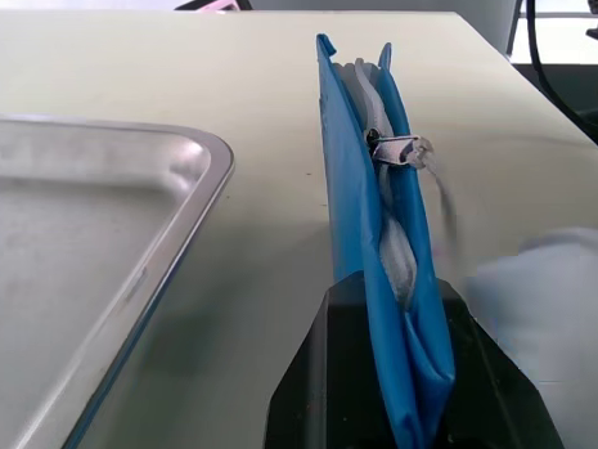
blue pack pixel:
(367, 184)
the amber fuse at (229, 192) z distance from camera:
no amber fuse in this image
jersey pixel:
not in this picture
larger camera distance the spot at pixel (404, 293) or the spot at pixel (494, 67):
the spot at pixel (494, 67)
